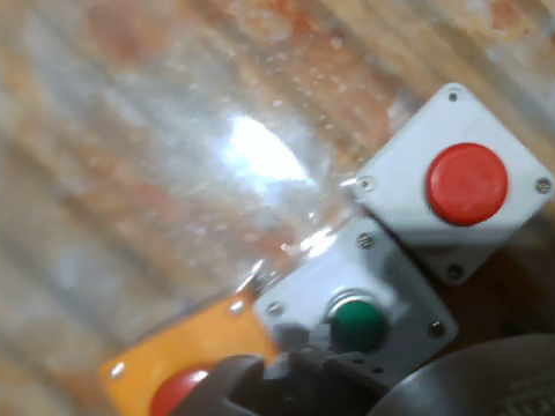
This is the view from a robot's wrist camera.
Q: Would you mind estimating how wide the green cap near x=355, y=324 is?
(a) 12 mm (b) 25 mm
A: b
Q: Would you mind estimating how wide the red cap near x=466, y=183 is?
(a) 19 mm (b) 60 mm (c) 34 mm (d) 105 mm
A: c
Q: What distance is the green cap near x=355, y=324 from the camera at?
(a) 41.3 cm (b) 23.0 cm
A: b
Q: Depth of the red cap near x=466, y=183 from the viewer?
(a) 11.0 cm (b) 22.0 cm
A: b
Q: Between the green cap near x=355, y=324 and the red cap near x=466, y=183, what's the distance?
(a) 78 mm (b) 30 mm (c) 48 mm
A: a
